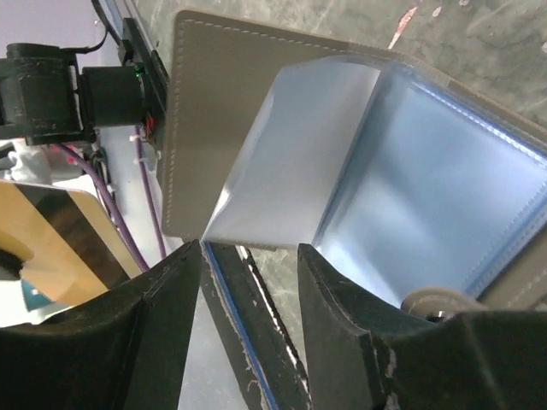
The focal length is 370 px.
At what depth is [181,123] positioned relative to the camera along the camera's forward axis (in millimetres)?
141

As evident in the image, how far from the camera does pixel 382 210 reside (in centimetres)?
14.3

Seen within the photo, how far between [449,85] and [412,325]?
0.286 ft

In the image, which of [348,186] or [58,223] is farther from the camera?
[348,186]

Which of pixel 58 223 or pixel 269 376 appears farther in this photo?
pixel 269 376

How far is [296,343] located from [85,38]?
0.624 meters

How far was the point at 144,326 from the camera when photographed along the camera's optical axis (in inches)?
3.16

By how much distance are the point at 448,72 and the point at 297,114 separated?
0.051 metres

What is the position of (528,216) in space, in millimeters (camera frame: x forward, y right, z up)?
(100, 68, -3)

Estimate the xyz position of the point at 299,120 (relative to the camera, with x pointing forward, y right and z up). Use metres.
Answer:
(0.134, 0.009, 0.031)

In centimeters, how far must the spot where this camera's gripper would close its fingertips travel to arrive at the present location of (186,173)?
4.1

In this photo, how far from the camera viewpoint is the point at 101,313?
7.7 cm

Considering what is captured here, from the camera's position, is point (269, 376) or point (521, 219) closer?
point (521, 219)

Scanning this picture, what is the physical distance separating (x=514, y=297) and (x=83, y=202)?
131mm

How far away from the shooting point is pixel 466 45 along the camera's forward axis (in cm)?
11.6

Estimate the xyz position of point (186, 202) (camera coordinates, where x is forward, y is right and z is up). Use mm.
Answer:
(166, -39, 1)

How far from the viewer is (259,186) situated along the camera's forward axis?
150mm

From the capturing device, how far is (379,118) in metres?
0.136

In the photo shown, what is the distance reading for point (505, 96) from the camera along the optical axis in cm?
10.9

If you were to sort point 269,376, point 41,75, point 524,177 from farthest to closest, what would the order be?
point 41,75, point 269,376, point 524,177

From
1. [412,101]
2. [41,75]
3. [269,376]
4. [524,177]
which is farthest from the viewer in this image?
[41,75]

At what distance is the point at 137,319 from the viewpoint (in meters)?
0.076

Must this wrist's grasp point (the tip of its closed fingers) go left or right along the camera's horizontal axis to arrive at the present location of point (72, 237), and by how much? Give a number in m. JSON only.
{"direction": "left", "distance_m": 0.049}

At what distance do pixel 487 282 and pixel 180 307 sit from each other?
9.4 cm

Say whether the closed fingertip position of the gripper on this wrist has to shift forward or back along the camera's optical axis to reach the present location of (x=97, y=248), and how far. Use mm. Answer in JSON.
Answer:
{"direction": "back", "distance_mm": 37}

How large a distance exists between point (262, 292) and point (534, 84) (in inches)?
8.13

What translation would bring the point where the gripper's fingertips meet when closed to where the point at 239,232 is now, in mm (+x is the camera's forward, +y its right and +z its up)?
(22, -5, 5)
